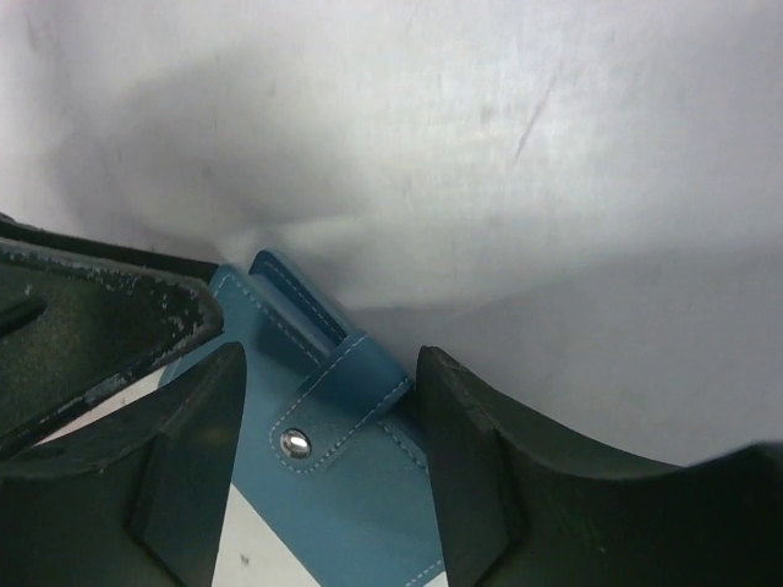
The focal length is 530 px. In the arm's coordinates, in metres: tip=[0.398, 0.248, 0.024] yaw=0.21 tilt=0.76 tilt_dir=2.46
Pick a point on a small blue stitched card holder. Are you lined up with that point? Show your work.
Small blue stitched card holder: pixel (332, 465)
Spot straight below the gripper: (330, 357)
Gap right in the picture ≈ 0.004 m
Gap up in the picture ≈ -0.031 m
Picture right, in the arm's axes = (cos(yaw), sin(yaw)) = (cos(0.21), sin(0.21)) = (0.978, 0.208)
Picture up, in the arm's axes = (-sin(yaw), cos(yaw)) = (-0.208, 0.978)
Move = gap right * picture right + gap up * picture up = 0.004 * (0.978, 0.208) + (-0.031) * (-0.208, 0.978) = (0.010, -0.029) m
Target = tip + move = (0.398, 0.248) + (0.010, -0.029) = (0.408, 0.219) m
Length of the move = sqrt(0.010^2 + (-0.029)^2) = 0.031 m
Lined up (within 0.02 m)? 0.031 >= 0.02, so no
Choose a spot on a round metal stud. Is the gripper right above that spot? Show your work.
Round metal stud: pixel (296, 446)
Spot straight below the gripper: (330, 357)
Gap right in the picture ≈ -0.007 m
Gap up in the picture ≈ -0.027 m
Picture right, in the arm's axes = (cos(yaw), sin(yaw)) = (cos(0.21), sin(0.21)) = (0.978, 0.208)
Picture up, in the arm's axes = (-sin(yaw), cos(yaw)) = (-0.208, 0.978)
Move = gap right * picture right + gap up * picture up = -0.007 * (0.978, 0.208) + (-0.027) * (-0.208, 0.978) = (-0.001, -0.028) m
Target = tip + move = (0.398, 0.248) + (-0.001, -0.028) = (0.397, 0.220) m
Length of the move = sqrt((-0.001)^2 + (-0.028)^2) = 0.028 m
Lined up (within 0.02 m)? 0.028 >= 0.02, so no
